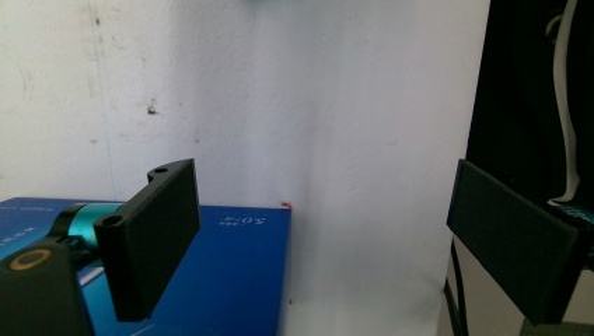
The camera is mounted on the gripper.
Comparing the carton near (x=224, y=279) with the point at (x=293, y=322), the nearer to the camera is the carton near (x=224, y=279).
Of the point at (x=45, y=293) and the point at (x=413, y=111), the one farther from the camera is the point at (x=413, y=111).
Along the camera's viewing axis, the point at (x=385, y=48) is 23.1cm out.
